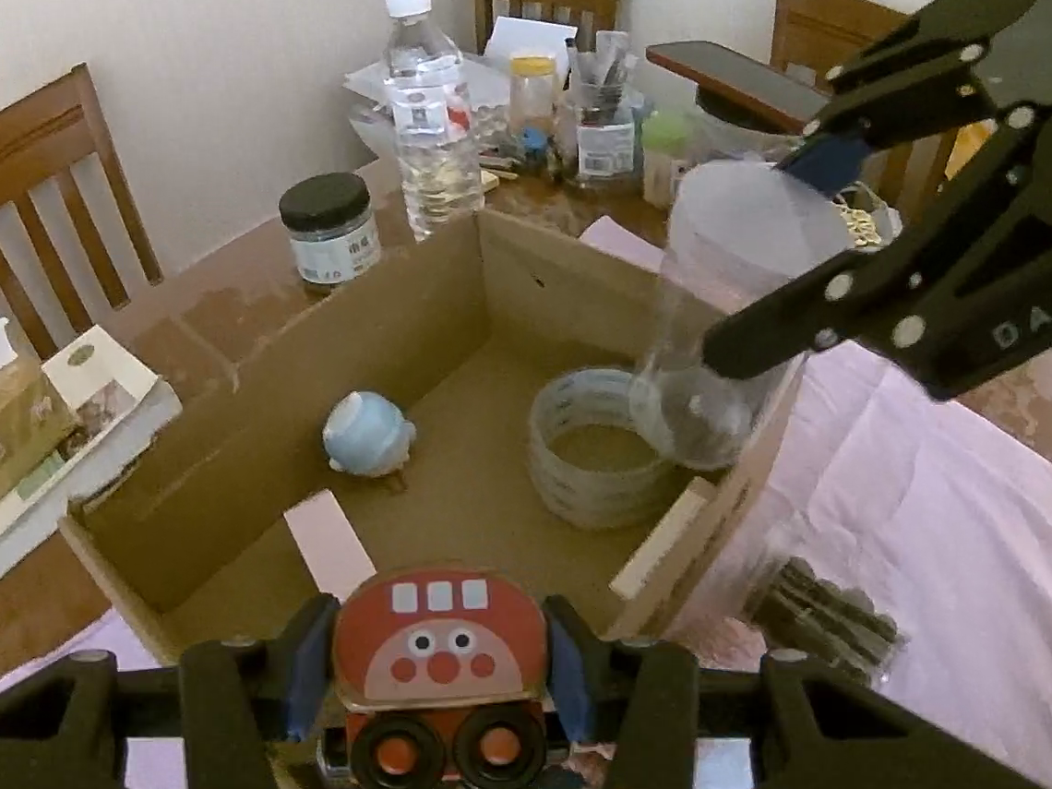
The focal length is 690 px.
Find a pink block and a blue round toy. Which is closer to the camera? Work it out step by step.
Pink block: pixel (328, 545), depth ≈ 33.3 cm
Blue round toy: pixel (366, 436), depth ≈ 37.0 cm
Compare the depths: 33.3 < 37.0
Answer: pink block
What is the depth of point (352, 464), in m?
0.374
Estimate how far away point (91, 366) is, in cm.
49.6
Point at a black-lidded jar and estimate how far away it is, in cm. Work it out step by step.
Pixel: (328, 231)
Edges: (289, 242), (373, 217)
Size in the image = sqrt((373 - 289)^2 + (242 - 217)^2) = 88 px
Actual size ≈ 6.8 cm
Distance from the camera = focal length * actual size / size in the image = 690 * 6.8 / 88 = 53.3 cm
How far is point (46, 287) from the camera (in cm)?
106.0
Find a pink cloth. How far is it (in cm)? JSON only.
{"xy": [985, 566], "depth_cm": 29.9}
